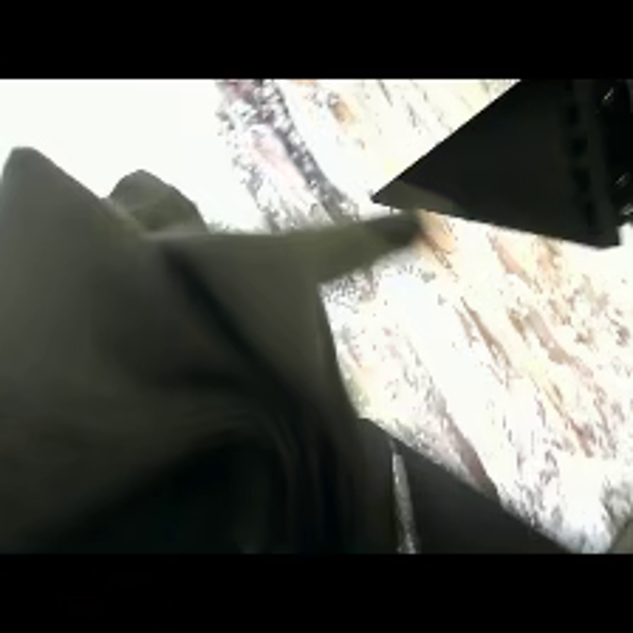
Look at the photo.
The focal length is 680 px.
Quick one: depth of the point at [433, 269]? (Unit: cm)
About 47.6cm
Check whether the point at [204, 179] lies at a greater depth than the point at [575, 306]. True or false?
False
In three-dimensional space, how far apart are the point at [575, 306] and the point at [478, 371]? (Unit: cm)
About 14.0cm
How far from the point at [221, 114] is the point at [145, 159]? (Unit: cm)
About 7.1cm
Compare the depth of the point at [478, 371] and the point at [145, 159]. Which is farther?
The point at [478, 371]
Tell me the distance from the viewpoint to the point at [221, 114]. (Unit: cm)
About 43.4cm
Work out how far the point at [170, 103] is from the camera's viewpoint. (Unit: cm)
About 41.7cm
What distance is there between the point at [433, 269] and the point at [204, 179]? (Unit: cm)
About 17.3cm
